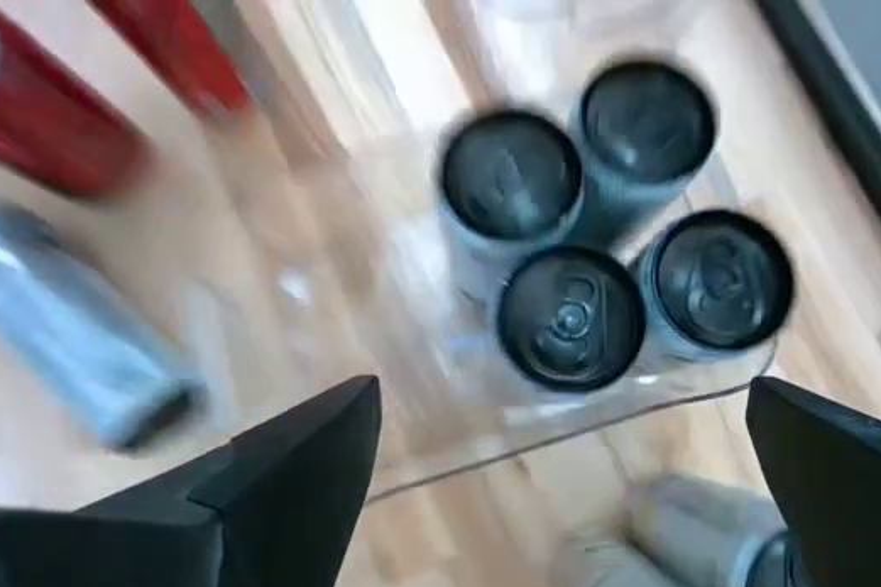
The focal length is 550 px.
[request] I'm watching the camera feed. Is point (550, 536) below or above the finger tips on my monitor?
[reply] Below
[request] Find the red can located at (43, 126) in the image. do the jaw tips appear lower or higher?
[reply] Lower
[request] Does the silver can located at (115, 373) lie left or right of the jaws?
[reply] left
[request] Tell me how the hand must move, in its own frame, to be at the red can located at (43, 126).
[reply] 247 millimeters to the left; 46 millimeters up; 191 millimeters forward
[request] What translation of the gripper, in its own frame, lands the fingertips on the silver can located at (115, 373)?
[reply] 220 millimeters to the left; 76 millimeters down; 159 millimeters forward
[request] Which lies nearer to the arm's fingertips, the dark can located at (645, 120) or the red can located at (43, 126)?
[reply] dark can
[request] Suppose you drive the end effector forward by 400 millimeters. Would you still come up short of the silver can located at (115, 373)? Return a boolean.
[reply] False
